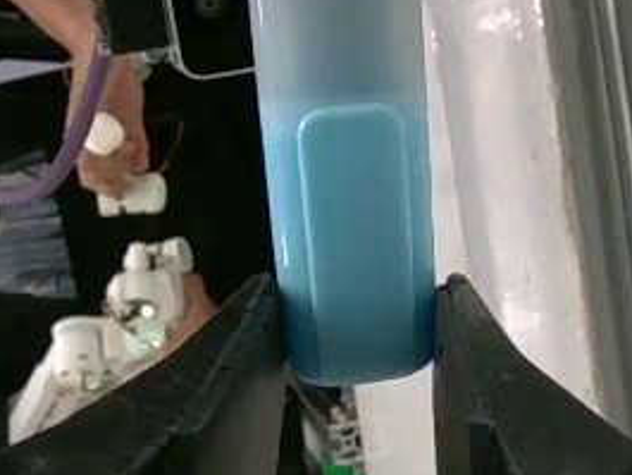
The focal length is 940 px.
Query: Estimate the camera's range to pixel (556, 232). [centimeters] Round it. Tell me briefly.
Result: Maybe 36 cm.
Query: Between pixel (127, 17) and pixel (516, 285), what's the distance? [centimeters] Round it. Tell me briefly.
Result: Straight line: 22 cm.
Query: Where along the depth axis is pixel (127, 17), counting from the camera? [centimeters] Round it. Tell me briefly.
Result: The depth is 27 cm.
